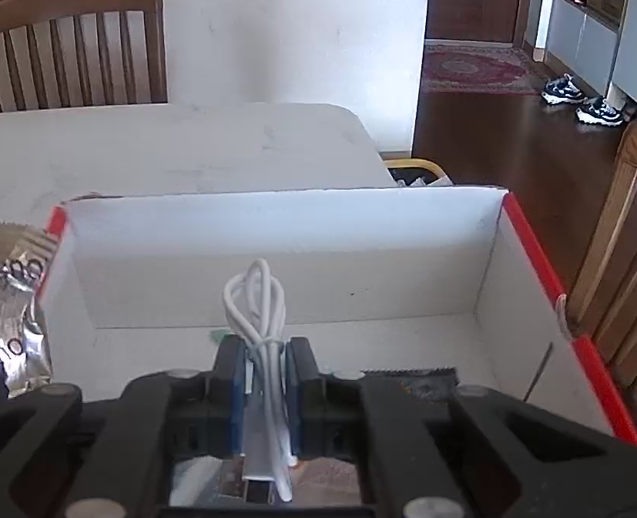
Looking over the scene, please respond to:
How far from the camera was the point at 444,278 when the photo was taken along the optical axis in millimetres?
383

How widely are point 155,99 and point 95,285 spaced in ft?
3.197

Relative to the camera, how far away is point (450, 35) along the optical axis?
2.905 metres

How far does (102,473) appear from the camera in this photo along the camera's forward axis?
0.063 metres

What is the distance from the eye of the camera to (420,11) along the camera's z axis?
1.244 meters

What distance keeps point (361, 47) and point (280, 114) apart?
74.2 cm

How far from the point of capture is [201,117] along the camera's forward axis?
62.7cm

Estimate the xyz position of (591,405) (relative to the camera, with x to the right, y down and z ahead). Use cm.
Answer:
(12.8, 7.0, 24.1)

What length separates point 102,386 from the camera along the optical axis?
13.61 inches

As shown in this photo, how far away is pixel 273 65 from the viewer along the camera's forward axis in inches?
50.79

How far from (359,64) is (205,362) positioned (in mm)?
1100

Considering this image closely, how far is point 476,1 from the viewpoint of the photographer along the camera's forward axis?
2.812 meters

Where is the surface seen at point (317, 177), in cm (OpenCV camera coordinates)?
(0.0, -7.7, 54.4)

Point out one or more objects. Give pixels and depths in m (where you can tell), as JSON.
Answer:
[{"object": "white cable", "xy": [257, 305]}, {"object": "red box", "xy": [542, 274], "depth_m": 0.293}]

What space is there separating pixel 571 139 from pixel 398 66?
128.6 centimetres

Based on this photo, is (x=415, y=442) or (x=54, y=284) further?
(x=54, y=284)

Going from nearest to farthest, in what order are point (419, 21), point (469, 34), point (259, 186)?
1. point (259, 186)
2. point (419, 21)
3. point (469, 34)

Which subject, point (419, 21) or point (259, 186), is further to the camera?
point (419, 21)
